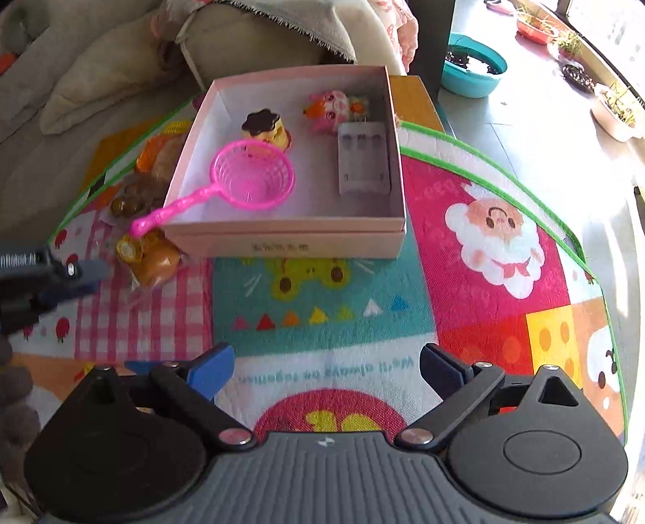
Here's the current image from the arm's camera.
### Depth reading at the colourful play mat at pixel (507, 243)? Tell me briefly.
The depth is 26.1 cm.

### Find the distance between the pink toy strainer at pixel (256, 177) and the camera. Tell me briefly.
Around 29.8 cm.

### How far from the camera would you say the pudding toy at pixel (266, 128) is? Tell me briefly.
Approximately 28.2 cm.

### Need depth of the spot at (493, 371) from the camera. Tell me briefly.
7.9 cm, roughly.

